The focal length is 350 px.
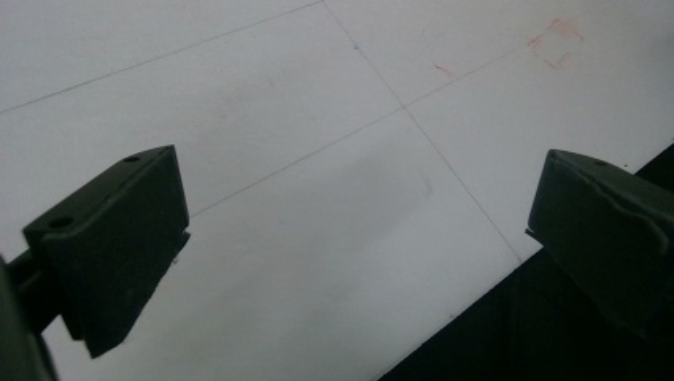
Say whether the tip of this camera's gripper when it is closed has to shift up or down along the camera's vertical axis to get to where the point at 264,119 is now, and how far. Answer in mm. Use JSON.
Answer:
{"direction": "up", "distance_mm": 34}

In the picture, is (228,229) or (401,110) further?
(401,110)

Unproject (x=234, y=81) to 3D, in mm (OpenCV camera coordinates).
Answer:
(-58, -62, 194)

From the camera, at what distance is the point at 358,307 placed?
0.530 feet

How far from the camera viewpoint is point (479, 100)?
0.709 feet

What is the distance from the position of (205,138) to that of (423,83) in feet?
0.437

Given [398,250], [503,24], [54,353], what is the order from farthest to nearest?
1. [503,24]
2. [398,250]
3. [54,353]

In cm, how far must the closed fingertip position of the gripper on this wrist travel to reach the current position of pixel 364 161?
8.3

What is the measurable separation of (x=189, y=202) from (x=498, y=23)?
237 mm

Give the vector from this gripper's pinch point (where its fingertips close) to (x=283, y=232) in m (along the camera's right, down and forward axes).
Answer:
(-0.031, 0.025, 0.061)

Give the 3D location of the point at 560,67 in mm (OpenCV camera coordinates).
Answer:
(155, -86, 238)

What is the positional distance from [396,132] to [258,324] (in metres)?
0.125

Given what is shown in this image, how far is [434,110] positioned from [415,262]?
0.094 metres

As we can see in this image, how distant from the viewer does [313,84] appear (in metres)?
0.201

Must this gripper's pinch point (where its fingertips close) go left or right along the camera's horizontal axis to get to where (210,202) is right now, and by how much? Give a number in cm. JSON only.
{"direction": "left", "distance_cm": 6.6}

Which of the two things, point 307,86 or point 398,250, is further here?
point 307,86

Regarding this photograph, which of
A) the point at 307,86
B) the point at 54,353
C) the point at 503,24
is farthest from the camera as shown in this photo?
the point at 503,24

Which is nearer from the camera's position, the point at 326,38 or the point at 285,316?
the point at 285,316

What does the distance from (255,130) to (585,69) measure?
0.762 feet

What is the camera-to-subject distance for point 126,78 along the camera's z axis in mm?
185

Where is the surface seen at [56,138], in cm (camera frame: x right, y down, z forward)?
(-13.7, -2.5, 16.7)

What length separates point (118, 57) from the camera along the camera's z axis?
18.8 centimetres

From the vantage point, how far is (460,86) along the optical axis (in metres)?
0.218

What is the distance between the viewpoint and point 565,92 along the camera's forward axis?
23.0 cm

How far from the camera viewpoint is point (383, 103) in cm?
20.4

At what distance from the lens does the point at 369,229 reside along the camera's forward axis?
0.176 m

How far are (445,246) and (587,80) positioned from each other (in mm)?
169
